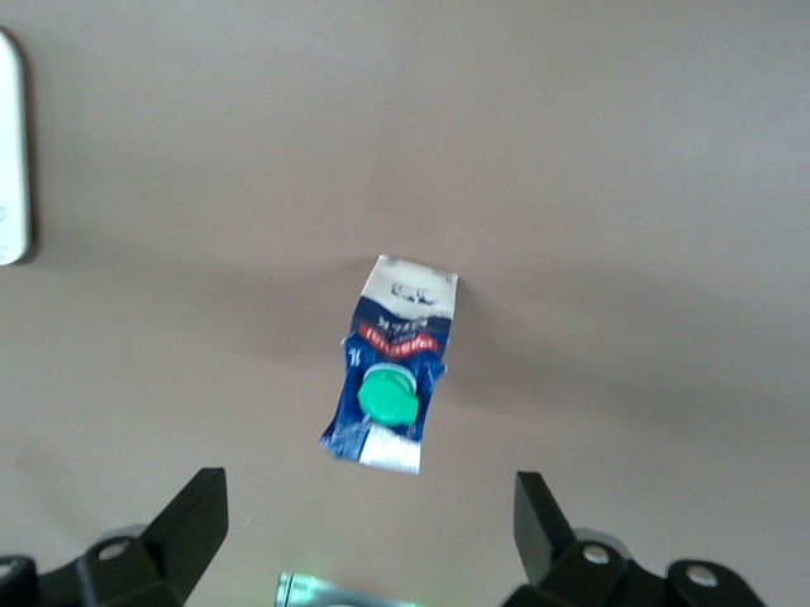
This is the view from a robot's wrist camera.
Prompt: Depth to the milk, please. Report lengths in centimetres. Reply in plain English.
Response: The depth is 26.6 centimetres.

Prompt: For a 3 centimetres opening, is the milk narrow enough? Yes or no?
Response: no

